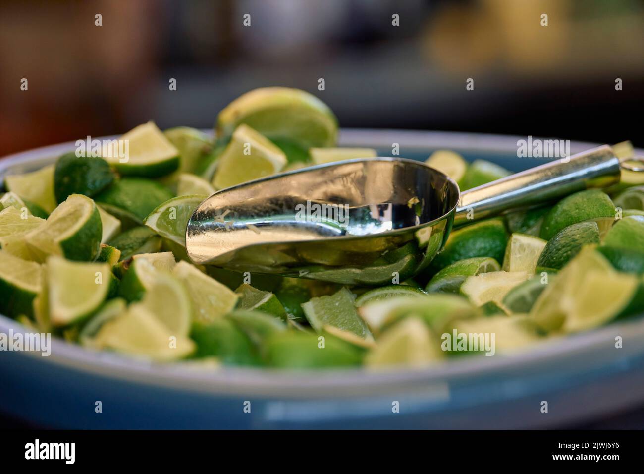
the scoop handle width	1.5 cm.
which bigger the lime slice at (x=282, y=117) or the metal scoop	The metal scoop.
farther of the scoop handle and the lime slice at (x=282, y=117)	The lime slice.
